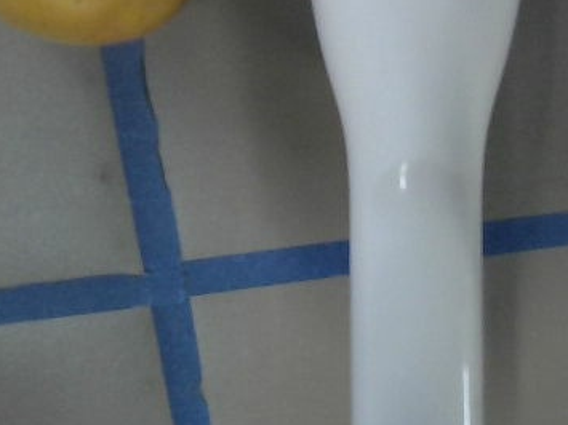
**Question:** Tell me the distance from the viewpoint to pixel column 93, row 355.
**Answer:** Approximately 19.7 cm.

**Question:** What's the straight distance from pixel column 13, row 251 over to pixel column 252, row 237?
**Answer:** roughly 5.7 cm

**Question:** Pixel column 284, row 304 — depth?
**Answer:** Approximately 19.6 cm.

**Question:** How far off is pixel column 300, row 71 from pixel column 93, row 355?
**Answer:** Straight line: 9.0 cm.

